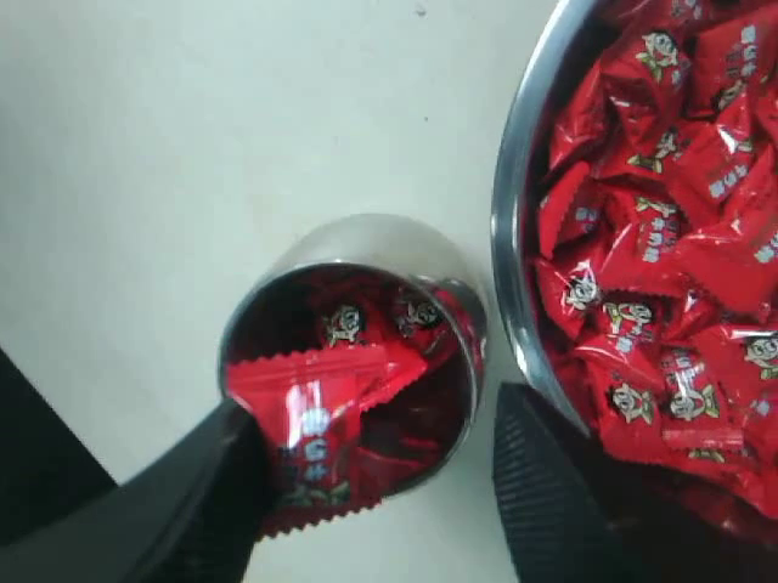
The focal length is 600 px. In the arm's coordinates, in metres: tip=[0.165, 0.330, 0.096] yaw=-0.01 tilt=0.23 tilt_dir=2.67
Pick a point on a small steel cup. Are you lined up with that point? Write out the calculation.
Small steel cup: at (393, 248)
Where the gripper would land: (384, 425)
Gap right in the image ≈ -0.008 m
Gap up in the image ≈ 0.024 m
Image right, in the arm's axes = (cos(yaw), sin(yaw)) = (cos(-0.01), sin(-0.01)) = (1.000, -0.010)
Image up, in the arm's axes = (-sin(yaw), cos(yaw)) = (0.010, 1.000)
Move = gap right * image right + gap up * image up = -0.008 * (1.000, -0.010) + 0.024 * (0.010, 1.000) = (-0.008, 0.024) m
New position = tip + move = (0.165, 0.330) + (-0.008, 0.024) = (0.157, 0.354) m
Length of the move = sqrt((-0.008)^2 + 0.024^2) = 0.025 m
Lined up (within 0.02 m)? 0.025 >= 0.02, so no
